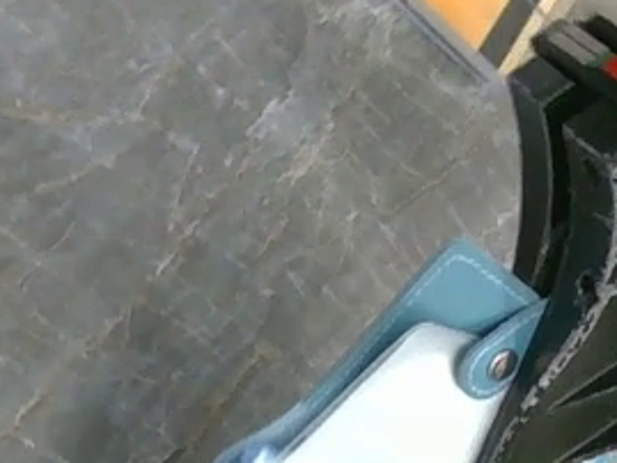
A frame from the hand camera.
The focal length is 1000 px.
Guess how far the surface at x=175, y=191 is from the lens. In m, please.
I'd say 0.391 meters.

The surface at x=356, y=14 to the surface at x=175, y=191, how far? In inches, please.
Roughly 4.6 inches.

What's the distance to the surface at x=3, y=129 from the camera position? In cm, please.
Approximately 37.2 centimeters.

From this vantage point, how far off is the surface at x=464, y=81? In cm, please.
45.8 centimeters.

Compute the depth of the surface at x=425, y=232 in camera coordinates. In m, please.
Around 0.430 meters.

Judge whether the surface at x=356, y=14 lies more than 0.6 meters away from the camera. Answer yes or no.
no

